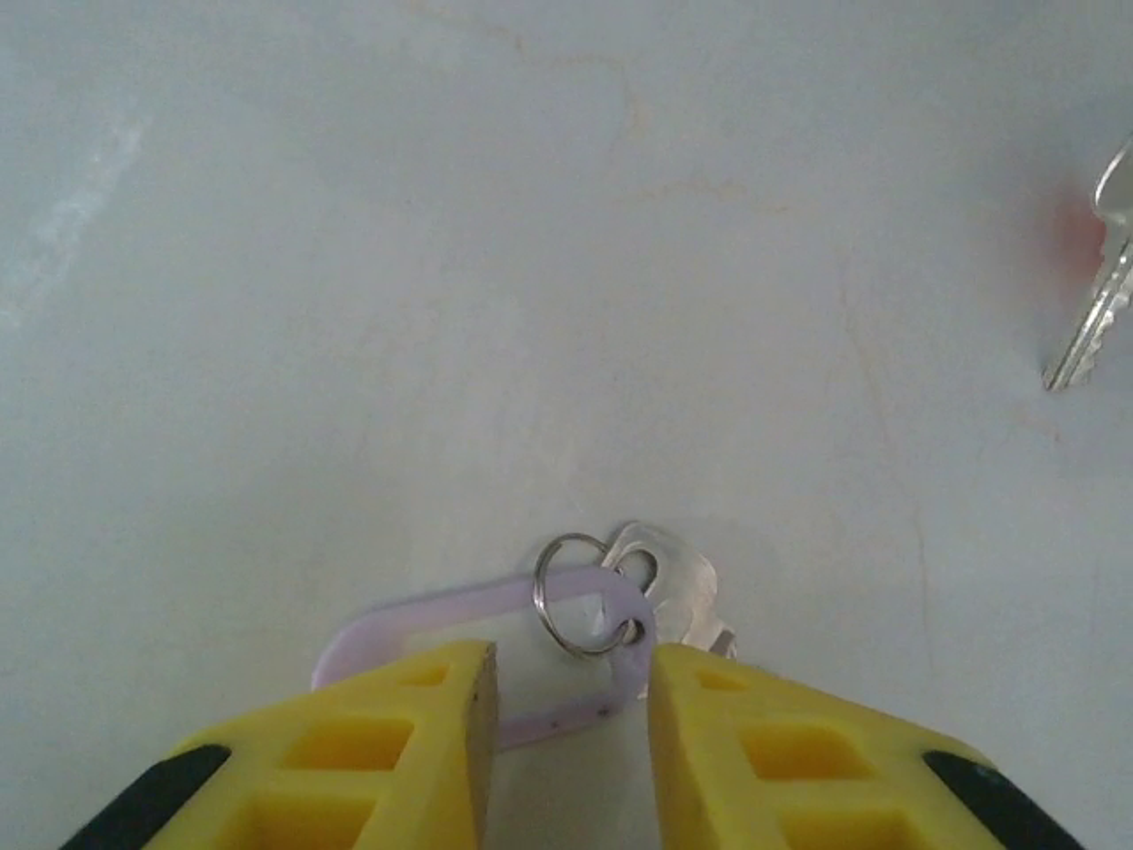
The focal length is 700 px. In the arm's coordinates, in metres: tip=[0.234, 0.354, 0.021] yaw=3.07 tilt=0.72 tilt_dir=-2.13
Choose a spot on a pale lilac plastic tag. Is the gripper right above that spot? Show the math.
Pale lilac plastic tag: at (425, 620)
Going straight down, the gripper lands at: (550, 662)
Error right in the image ~ -0.019 m
Error up in the image ~ 0.007 m
Image right, in the arm's axes = (cos(yaw), sin(yaw)) = (cos(3.07), sin(3.07)) = (-0.997, 0.072)
Image up, in the arm's axes = (-sin(yaw), cos(yaw)) = (-0.072, -0.997)
Move = error right * image right + error up * image up = -0.019 * (-0.997, 0.072) + 0.007 * (-0.072, -0.997) = (0.018, -0.008) m
Target = tip + move = (0.234, 0.354) + (0.018, -0.008) = (0.252, 0.346) m
Distance to move = sqrt(0.018**2 + (-0.008)**2) = 0.01970 m
Lined up (within 0.02 m)? 0.01970 < 0.02, so yes
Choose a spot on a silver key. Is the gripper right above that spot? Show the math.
Silver key: at (682, 576)
Going straight down, the gripper lands at: (550, 662)
Error right in the image ~ 0.022 m
Error up in the image ~ 0.012 m
Image right, in the arm's axes = (cos(yaw), sin(yaw)) = (cos(3.07), sin(3.07)) = (-0.997, 0.072)
Image up, in the arm's axes = (-sin(yaw), cos(yaw)) = (-0.072, -0.997)
Move = error right * image right + error up * image up = 0.022 * (-0.997, 0.072) + 0.012 * (-0.072, -0.997) = (-0.023, -0.010) m
Target = tip + move = (0.234, 0.354) + (-0.023, -0.010) = (0.211, 0.344) m
Distance to move = sqrt((-0.023)**2 + (-0.010)**2) = 0.025 m
Lined up (within 0.02 m)? 0.025 >= 0.02, so no
